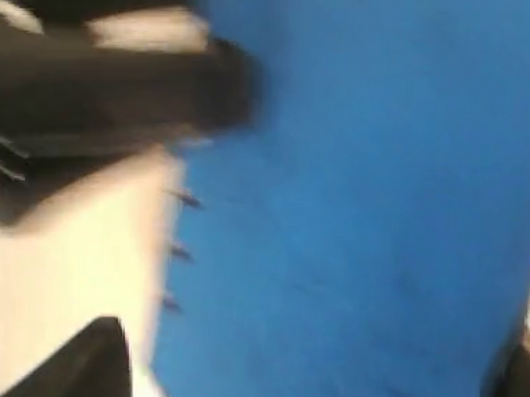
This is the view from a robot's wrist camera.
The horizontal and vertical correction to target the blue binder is 0.022 m to the right and 0.057 m up.
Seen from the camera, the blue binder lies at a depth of 0.106 m.
